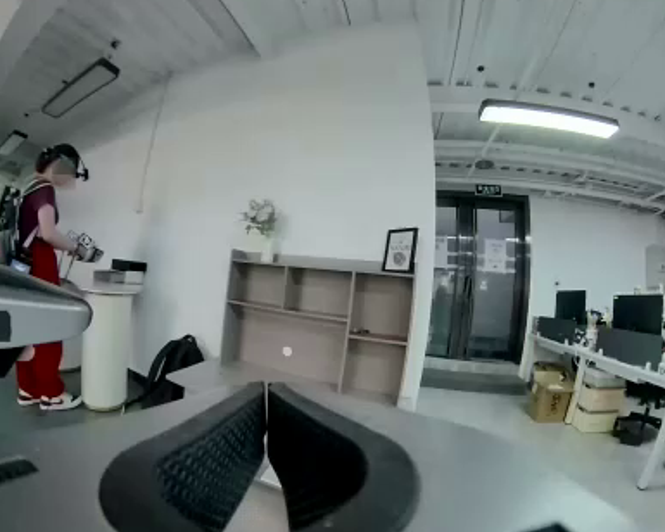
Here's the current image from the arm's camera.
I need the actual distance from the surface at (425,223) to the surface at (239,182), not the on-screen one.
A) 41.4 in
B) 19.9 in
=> A) 41.4 in
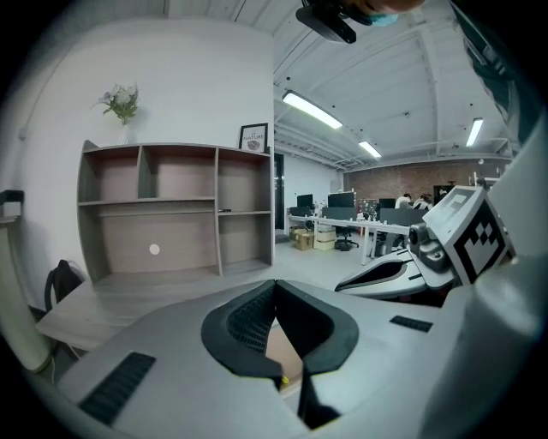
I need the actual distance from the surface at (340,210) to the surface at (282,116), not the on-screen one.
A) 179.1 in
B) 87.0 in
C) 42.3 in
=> B) 87.0 in
